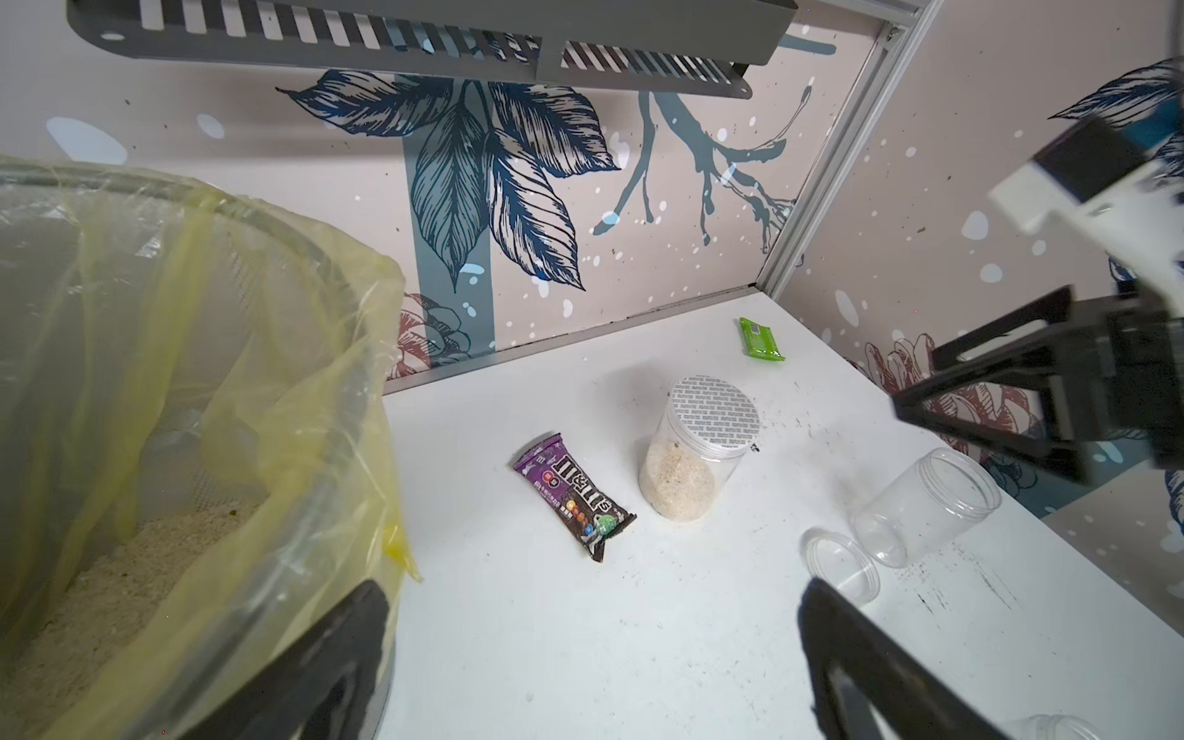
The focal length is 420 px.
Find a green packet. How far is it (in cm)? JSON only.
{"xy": [758, 335], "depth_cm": 66.9}
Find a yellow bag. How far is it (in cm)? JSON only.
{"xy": [199, 337], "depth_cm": 21.2}
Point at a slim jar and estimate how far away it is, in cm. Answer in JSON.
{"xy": [943, 494], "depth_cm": 37.5}
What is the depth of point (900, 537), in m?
0.416
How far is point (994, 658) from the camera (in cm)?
39.6
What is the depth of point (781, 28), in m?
0.303
